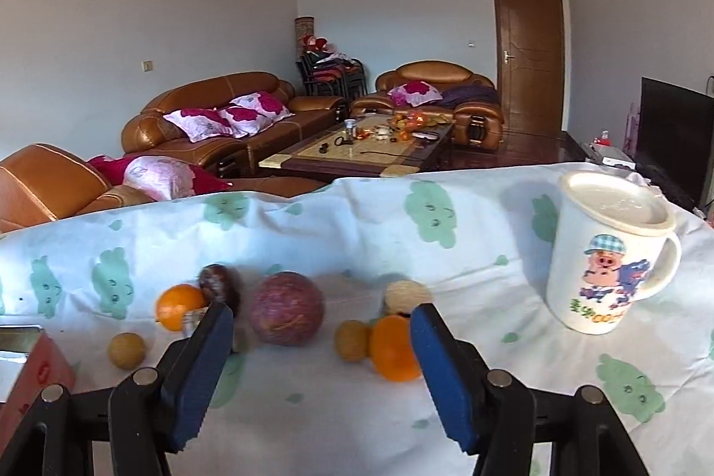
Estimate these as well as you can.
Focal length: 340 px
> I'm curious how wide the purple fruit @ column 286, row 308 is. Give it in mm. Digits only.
46
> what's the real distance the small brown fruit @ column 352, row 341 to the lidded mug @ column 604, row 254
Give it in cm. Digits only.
16.9
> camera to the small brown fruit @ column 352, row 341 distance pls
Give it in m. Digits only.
0.197
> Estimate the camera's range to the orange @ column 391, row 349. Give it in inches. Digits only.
7.0
